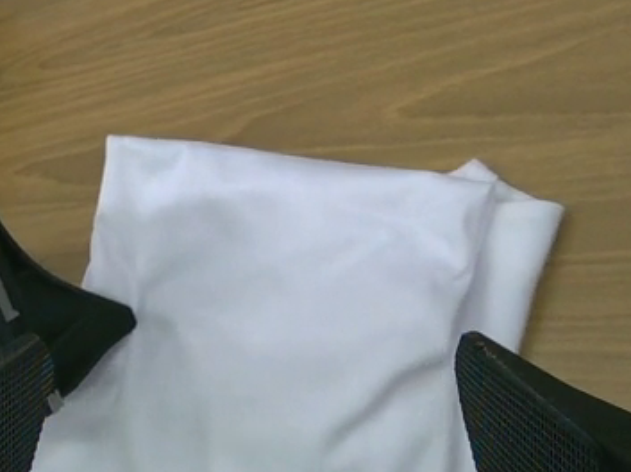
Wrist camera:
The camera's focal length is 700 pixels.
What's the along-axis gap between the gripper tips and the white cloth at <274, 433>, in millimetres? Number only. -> 50
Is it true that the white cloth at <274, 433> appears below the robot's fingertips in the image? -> yes
